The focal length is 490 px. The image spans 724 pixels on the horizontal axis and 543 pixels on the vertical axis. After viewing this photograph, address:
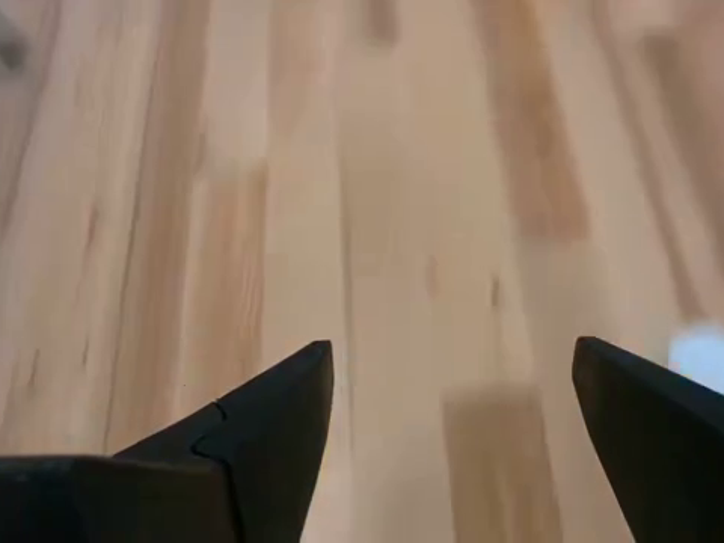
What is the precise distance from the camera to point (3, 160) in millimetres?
329

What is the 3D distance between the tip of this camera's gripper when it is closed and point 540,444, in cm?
13.3

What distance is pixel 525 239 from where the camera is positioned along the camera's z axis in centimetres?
25.3

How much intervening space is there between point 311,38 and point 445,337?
225 mm

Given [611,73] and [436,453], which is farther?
[611,73]

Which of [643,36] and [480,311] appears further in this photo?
[643,36]

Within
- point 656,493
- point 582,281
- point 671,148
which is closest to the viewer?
point 656,493

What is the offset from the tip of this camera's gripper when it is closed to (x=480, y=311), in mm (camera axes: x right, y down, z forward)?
(39, 0, 133)

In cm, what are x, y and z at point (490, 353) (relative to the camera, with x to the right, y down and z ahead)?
(6.3, 4.0, 23.2)

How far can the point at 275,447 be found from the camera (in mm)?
75

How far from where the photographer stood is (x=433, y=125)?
291 mm

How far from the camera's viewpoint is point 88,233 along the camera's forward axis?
0.975 feet

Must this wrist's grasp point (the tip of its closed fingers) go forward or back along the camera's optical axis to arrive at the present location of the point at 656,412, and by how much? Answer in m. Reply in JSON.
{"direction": "back", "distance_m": 0.036}

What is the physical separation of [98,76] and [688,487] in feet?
1.301

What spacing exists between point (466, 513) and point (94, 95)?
342mm

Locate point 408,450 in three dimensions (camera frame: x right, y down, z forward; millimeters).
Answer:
(21, 81, 221)

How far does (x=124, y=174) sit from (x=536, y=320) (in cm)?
25.6

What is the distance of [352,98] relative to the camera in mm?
308

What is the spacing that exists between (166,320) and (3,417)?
0.090 m

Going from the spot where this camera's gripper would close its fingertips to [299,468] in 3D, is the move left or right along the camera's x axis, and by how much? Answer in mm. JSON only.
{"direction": "left", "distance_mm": 31}

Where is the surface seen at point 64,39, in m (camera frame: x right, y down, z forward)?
(-0.211, -0.165, 0.368)

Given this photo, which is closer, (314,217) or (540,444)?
(540,444)

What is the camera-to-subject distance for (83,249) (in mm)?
293

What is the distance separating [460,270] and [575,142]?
0.105 meters

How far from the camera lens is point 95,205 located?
30.4 cm

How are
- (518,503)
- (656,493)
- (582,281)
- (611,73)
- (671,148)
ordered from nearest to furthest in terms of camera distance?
1. (656,493)
2. (518,503)
3. (582,281)
4. (671,148)
5. (611,73)

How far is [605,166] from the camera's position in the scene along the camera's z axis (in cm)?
26.3
